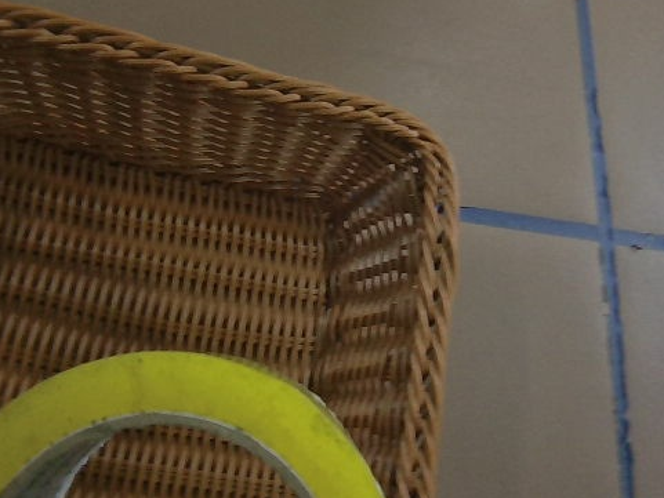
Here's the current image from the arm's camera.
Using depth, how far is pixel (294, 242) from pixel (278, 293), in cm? 2.8 cm
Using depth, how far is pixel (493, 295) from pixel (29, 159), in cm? 24.0 cm
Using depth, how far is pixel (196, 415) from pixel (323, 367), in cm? 17.3 cm
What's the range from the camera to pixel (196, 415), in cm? 12.9 cm
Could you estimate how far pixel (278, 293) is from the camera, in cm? 30.4 cm
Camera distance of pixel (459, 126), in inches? 14.3 in
